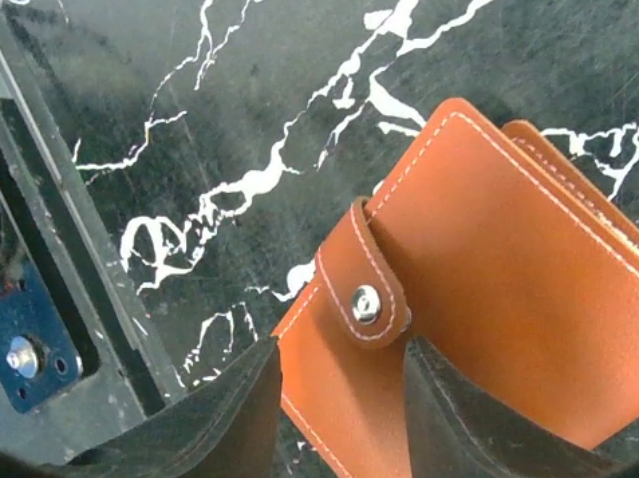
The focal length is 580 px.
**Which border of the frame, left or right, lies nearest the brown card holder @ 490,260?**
right

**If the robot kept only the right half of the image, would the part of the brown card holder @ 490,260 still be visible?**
yes

